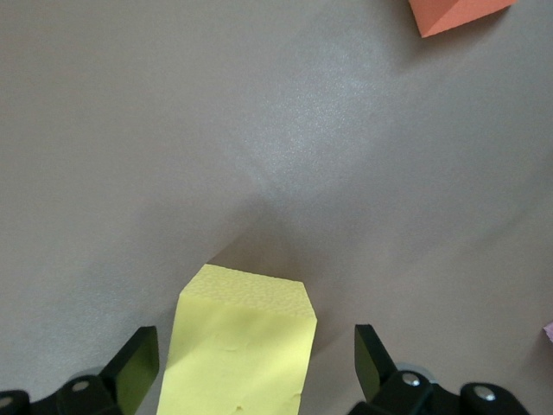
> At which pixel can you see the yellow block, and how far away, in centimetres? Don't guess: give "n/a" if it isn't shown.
<243, 347>, 14.0 cm
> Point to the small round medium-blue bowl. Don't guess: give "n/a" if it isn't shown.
n/a
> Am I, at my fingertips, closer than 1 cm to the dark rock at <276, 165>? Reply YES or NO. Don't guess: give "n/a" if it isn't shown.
n/a
